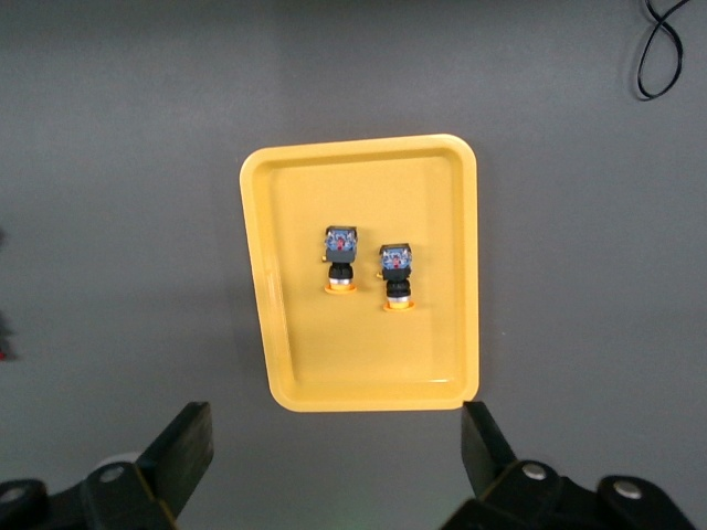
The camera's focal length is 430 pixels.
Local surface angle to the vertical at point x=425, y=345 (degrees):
90
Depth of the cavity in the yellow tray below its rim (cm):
2.8
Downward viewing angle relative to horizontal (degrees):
75
